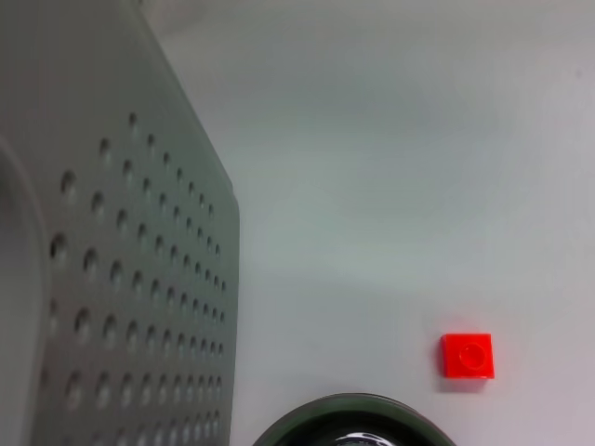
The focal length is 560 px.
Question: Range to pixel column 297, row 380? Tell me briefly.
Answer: 8.4 inches from the camera.

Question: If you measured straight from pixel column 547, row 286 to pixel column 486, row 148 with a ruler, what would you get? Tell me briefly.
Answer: It's about 2.3 inches.

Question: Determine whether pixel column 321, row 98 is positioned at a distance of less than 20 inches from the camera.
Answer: yes

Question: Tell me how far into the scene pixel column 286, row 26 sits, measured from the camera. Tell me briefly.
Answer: It's 9.9 inches away.

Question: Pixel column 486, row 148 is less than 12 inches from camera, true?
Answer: yes

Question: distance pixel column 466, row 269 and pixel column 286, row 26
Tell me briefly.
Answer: 5.1 inches or so.

